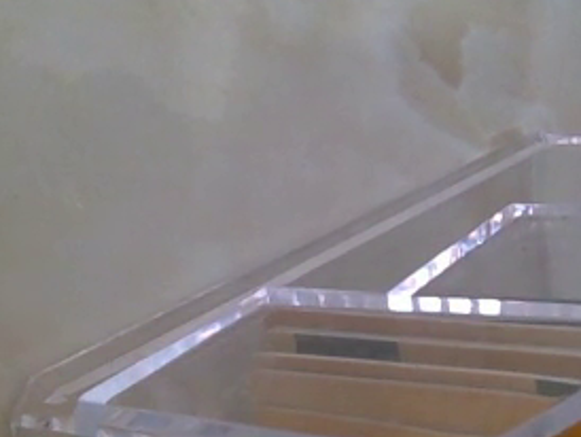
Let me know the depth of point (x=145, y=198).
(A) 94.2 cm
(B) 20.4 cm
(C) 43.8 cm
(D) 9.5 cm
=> D
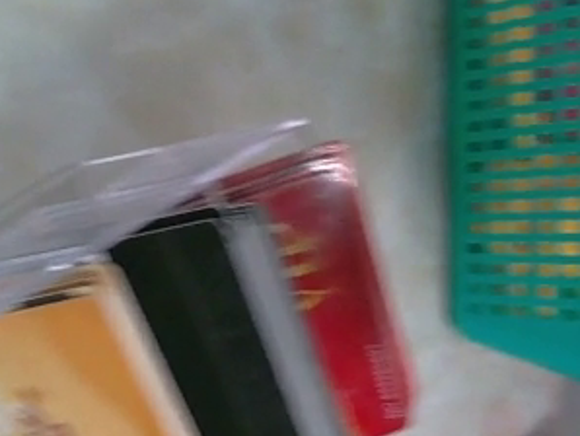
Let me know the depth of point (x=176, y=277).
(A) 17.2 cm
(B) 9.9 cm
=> A
